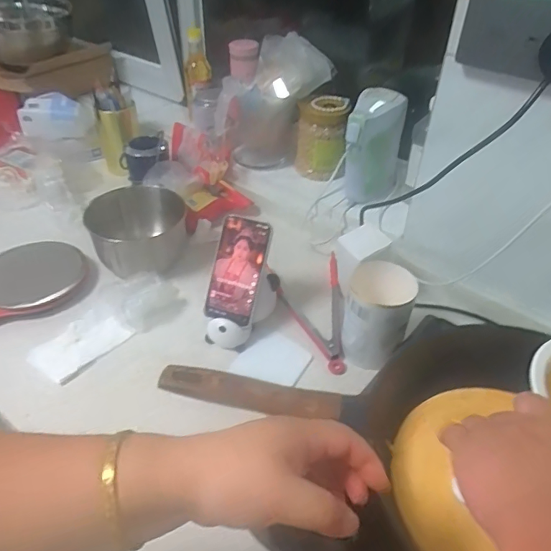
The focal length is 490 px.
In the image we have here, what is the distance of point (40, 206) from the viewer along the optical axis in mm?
1018

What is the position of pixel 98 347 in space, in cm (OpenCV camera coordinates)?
(-26.9, 10.9, 73.9)

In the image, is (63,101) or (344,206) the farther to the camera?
(63,101)

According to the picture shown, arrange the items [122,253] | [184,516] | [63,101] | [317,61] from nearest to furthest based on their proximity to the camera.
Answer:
[184,516]
[122,253]
[317,61]
[63,101]

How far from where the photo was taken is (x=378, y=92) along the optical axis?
2.843 feet

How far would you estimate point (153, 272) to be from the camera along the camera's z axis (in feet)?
2.752

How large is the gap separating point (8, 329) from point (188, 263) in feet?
1.094

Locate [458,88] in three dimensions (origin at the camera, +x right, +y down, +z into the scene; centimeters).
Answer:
(24.9, -25.5, 66.3)

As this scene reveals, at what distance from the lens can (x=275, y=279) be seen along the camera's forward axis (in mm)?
749

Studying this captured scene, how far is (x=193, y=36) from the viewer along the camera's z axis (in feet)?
3.583

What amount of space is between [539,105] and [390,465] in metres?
0.469

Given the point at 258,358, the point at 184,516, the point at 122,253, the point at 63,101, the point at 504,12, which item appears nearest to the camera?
the point at 184,516

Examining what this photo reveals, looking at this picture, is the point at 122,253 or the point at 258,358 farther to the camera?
the point at 122,253

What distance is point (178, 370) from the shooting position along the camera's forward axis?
47.4cm

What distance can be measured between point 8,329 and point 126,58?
892mm

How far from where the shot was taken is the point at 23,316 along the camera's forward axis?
773 mm

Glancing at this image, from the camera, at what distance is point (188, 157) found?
3.563 ft

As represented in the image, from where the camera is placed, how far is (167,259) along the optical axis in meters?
0.865

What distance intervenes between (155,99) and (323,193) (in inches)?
25.95

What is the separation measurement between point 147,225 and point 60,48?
61.3 centimetres

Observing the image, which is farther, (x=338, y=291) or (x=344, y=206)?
(x=344, y=206)

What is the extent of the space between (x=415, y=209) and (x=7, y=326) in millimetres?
683

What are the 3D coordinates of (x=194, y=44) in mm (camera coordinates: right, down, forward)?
(-184, -528, 1111)
